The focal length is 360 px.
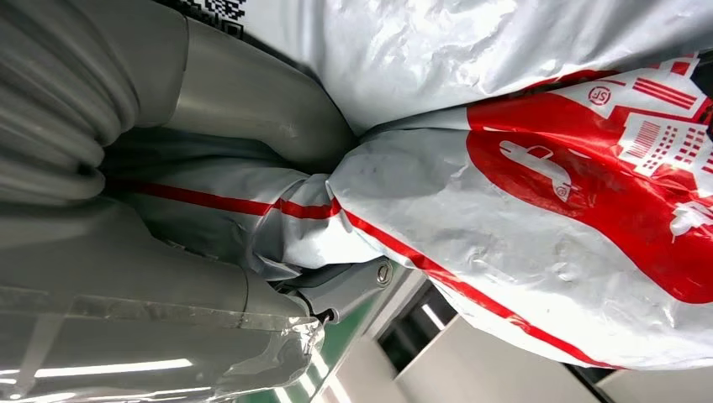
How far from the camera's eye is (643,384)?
2506mm

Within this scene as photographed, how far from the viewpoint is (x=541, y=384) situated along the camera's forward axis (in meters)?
2.763

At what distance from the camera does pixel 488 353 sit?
118.12 inches

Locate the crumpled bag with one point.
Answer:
[504,193]
